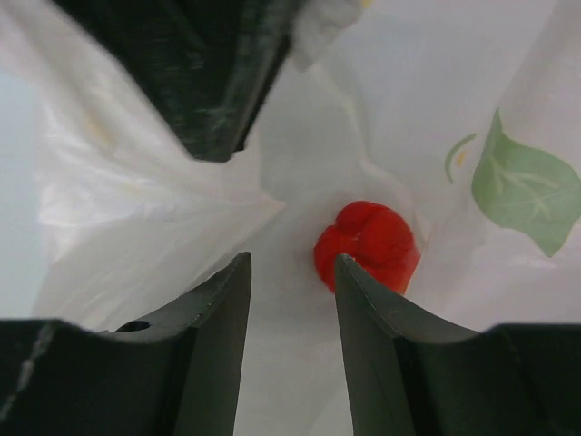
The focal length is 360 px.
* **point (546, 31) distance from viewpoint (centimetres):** 28.3
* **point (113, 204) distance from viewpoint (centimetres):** 19.8
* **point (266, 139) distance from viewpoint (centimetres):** 23.3
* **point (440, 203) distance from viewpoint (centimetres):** 25.6
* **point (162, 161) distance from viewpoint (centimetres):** 20.5
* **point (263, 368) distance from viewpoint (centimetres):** 23.0
